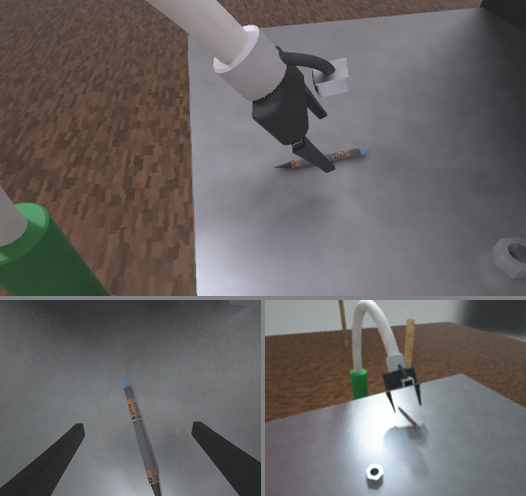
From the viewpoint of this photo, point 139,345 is 17.1cm away.
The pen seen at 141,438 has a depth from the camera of 11.9cm.
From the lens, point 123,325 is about 18.9cm away.
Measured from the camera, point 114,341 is 18.1cm away.
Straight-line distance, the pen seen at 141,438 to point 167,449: 3.2cm.
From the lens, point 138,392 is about 14.7cm away.
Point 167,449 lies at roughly 12.1cm from the camera.
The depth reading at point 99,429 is 14.0cm.
